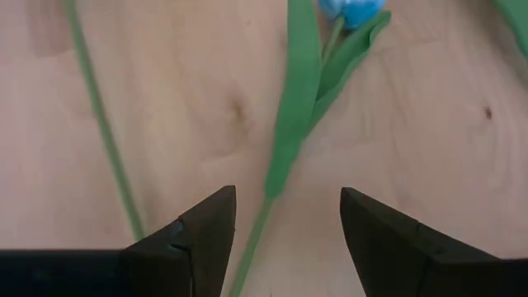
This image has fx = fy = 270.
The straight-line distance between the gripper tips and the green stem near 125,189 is 3.8 inches.
